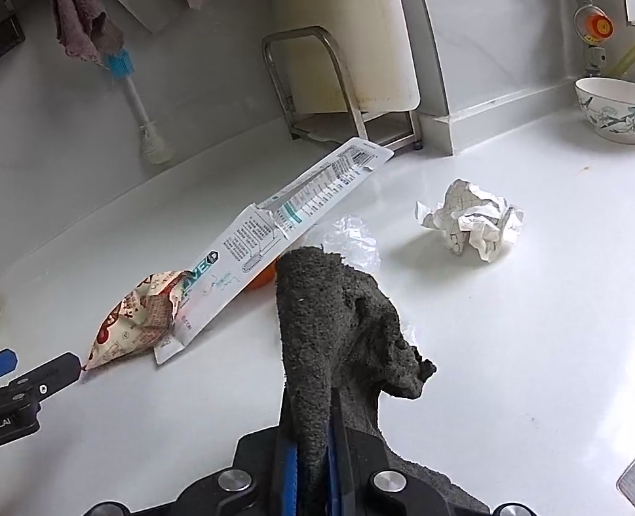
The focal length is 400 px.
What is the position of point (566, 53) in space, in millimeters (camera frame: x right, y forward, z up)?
(358, 449, 311)

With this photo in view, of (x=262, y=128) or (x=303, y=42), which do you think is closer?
(x=303, y=42)

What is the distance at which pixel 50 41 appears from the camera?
403mm

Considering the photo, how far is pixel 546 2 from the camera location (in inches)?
15.68

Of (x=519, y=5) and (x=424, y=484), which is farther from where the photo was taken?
(x=519, y=5)

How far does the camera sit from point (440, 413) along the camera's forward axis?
191 millimetres

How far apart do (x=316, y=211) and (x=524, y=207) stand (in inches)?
7.15

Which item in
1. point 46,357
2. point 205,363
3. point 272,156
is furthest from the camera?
point 272,156

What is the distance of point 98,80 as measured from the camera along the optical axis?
0.462m

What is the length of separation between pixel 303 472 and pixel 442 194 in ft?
1.057

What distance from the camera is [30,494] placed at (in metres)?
0.204

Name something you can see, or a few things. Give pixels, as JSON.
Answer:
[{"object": "dark rag", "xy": [338, 321]}]

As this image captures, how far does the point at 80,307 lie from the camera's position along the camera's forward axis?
39.6 centimetres

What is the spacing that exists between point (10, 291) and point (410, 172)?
0.603 metres

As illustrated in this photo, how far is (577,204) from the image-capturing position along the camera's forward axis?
0.298 metres

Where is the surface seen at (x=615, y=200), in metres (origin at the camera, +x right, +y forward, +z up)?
(0.267, 0.289, 0.061)

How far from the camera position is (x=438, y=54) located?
377mm

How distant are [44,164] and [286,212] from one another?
0.423 m
